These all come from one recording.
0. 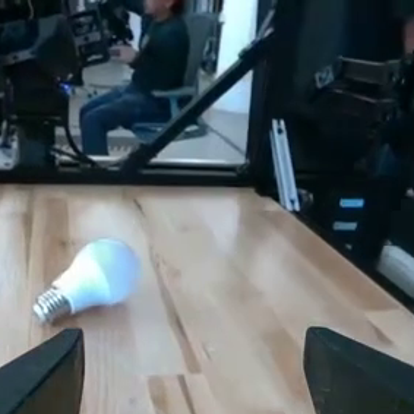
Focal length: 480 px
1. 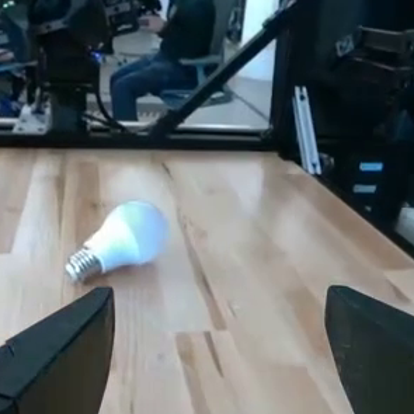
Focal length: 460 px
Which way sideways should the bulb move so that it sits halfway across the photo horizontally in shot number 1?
right
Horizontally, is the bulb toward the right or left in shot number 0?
left
